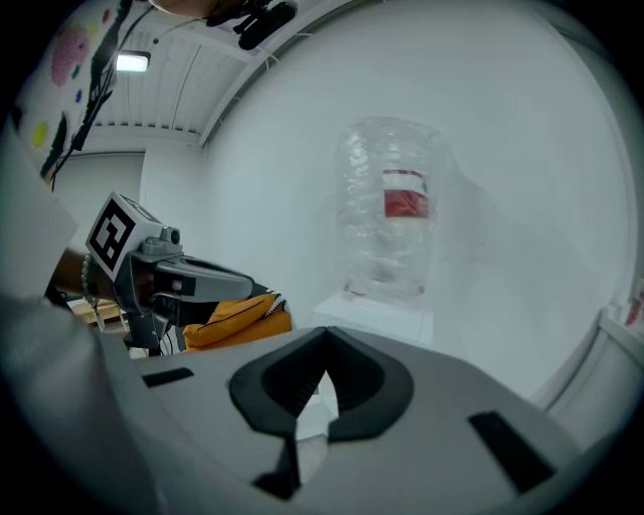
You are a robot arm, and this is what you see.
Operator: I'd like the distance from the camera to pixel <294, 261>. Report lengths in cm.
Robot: 85.5 cm.
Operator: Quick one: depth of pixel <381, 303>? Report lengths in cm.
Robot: 36.7 cm.
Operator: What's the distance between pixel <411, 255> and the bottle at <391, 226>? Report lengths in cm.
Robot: 7.7 cm.
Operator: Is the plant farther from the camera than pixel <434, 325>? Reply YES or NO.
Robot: Plant not visible.
